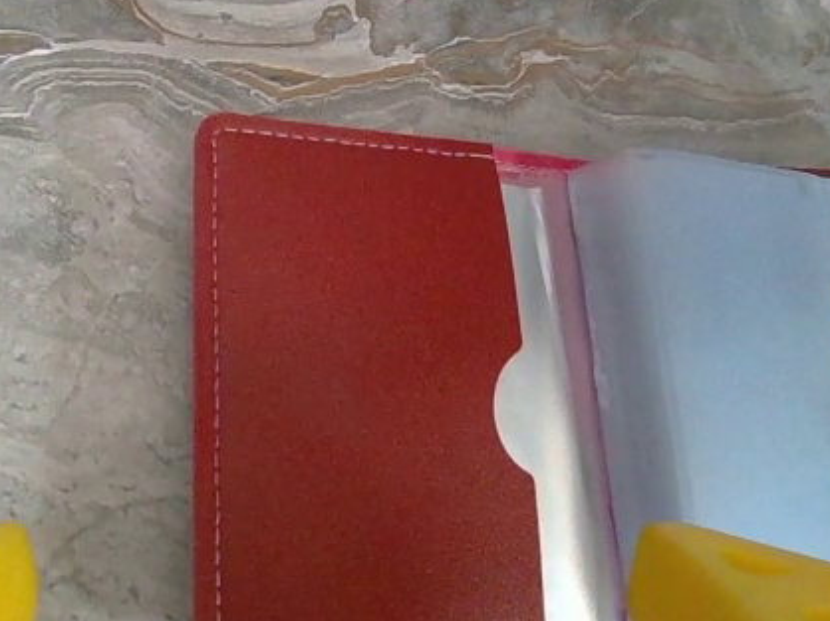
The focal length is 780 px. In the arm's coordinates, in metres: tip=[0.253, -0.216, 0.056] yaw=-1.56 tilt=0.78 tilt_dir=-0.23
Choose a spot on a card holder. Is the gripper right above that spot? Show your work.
Card holder: at (362, 431)
Where the gripper would land: (288, 556)
Offset right in the picture ≈ 0.011 m
Offset up in the picture ≈ 0.020 m
Picture right, in the arm's axes = (cos(yaw), sin(yaw)) = (cos(-1.56), sin(-1.56)) = (0.011, -1.000)
Picture up, in the arm's axes = (-sin(yaw), cos(yaw)) = (1.000, 0.011)
Move = offset right × picture right + offset up × picture up = 0.011 × (0.011, -1.000) + 0.020 × (1.000, 0.011) = (0.020, -0.011) m
New position = tip + move = (0.253, -0.216) + (0.020, -0.011) = (0.273, -0.227) m
Distance to move = √(0.020² + (-0.011)²) = 0.023 m
Lined up (within 0.02 m)? 0.023 ≥ 0.02, so no
